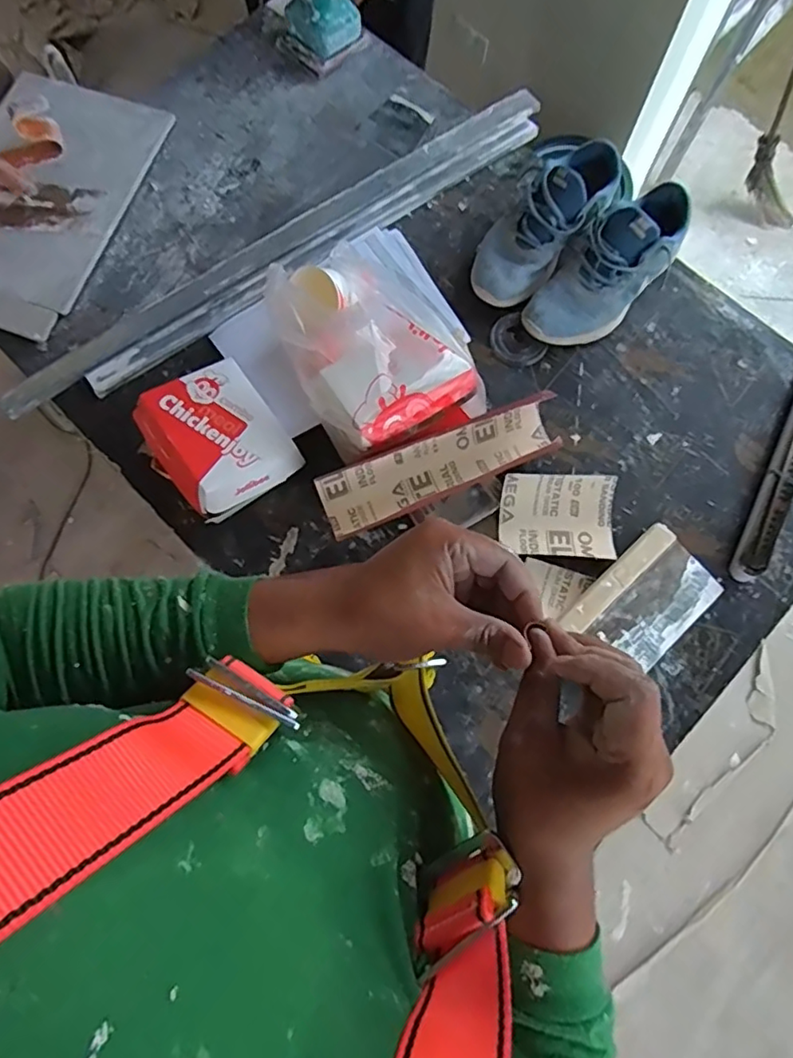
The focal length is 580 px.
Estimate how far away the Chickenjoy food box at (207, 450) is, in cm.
72.3
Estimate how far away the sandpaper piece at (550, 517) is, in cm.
73.9
